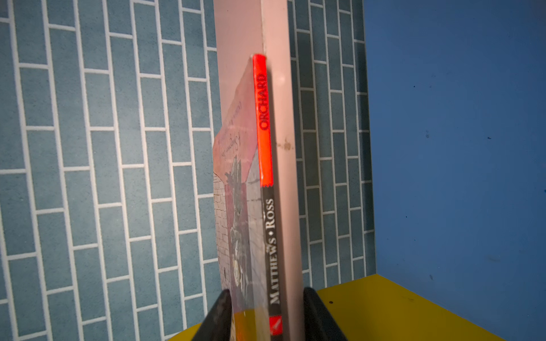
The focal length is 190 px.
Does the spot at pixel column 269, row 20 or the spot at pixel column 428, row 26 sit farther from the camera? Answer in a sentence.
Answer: Comparing the spot at pixel column 428, row 26 and the spot at pixel column 269, row 20, the more distant object is the spot at pixel column 428, row 26.
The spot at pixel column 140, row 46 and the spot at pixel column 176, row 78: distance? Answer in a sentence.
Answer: Taking depth into account, the spot at pixel column 140, row 46 and the spot at pixel column 176, row 78 are 0.073 m apart.
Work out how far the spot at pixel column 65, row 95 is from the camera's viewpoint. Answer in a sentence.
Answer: Relative to the camera, the spot at pixel column 65, row 95 sits at a depth of 0.305 m.
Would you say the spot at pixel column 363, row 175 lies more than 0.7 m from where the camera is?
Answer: No.
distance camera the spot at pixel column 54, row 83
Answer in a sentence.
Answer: The z-distance from the camera to the spot at pixel column 54, row 83 is 0.301 m.
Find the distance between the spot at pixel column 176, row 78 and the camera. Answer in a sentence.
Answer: The distance from the camera to the spot at pixel column 176, row 78 comes out to 0.346 m.
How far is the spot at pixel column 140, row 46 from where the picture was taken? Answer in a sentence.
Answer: The distance between the lens and the spot at pixel column 140, row 46 is 0.331 m.
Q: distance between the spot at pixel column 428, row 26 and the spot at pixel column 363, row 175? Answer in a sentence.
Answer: distance from the spot at pixel column 428, row 26 to the spot at pixel column 363, row 175 is roughly 0.283 m
